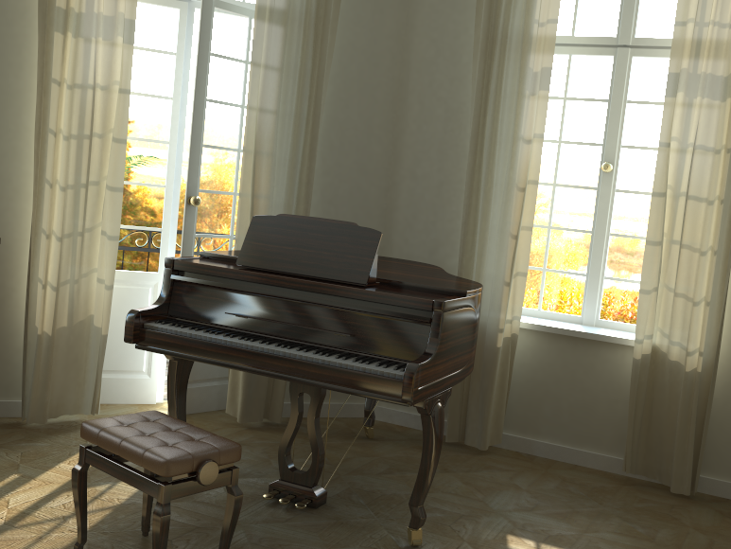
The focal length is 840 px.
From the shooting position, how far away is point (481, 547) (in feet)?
12.8

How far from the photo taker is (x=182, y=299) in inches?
166

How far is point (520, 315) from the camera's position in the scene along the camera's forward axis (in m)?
5.28

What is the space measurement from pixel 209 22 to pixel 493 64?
1.81 m

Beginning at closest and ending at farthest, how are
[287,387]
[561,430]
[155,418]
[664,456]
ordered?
1. [155,418]
2. [664,456]
3. [561,430]
4. [287,387]

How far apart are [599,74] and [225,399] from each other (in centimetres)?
334

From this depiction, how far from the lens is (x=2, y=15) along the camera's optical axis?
195 inches

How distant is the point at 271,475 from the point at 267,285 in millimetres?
1185

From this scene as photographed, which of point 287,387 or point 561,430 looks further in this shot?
point 287,387

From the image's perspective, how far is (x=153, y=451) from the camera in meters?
3.13

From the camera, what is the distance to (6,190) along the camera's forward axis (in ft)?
16.6

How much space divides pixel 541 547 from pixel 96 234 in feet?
10.4

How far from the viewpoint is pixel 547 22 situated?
5.11 m

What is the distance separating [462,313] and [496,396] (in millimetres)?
1664

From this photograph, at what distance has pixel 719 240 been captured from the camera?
4729mm

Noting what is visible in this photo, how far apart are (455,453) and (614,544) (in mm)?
1415

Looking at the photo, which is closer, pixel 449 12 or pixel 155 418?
pixel 155 418

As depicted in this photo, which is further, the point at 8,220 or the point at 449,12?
the point at 449,12

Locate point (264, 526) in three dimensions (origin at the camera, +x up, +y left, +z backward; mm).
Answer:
(-1168, 467, -3916)

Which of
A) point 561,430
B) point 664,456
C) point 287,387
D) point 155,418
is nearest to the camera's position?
point 155,418

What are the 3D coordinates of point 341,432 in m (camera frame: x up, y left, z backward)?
(-1.04, 0.15, -5.56)

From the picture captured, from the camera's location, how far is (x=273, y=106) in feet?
17.4

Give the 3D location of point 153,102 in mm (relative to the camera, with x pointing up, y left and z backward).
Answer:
(1125, 1386, -5576)
